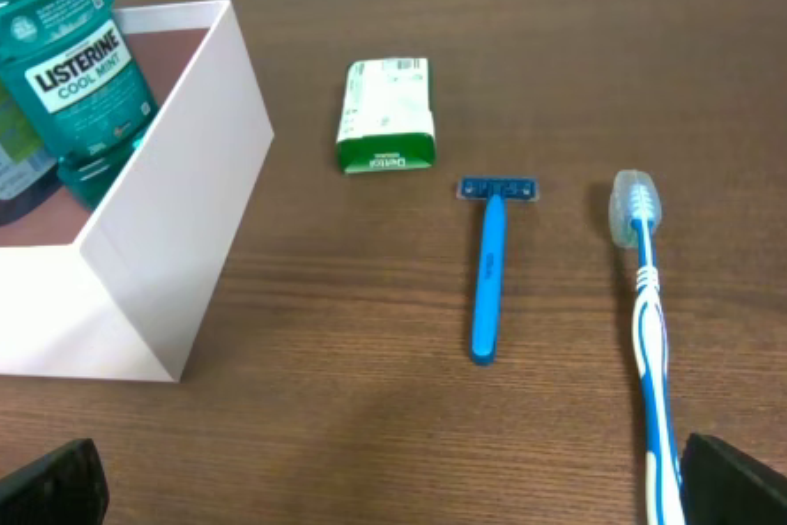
The lateral shift required before the jaws line up with the blue-and-white toothbrush at x=637, y=211 is 120 mm to the right.
Along the tool axis, the blue razor at x=496, y=190 sits beyond the tool tip by 227 mm.
Horizontally, the box at x=68, y=292 is offset from the gripper to the left.
Along where the gripper points, the separation between its tips and the box at x=68, y=292 is 117 mm.
The alignment correction needed for the mouthwash bottle at x=32, y=6 in the gripper's own frame is 165 mm to the left and 69 mm up.
The axial distance from the jaws to the mouthwash bottle at x=32, y=6 is 221 mm.
The gripper's remaining advance to be level with the blue-and-white toothbrush at x=637, y=211 is 183 mm.
Seen from the wrist camera, the blue razor at x=496, y=190 is offset from the fingertips by 62 mm to the right.
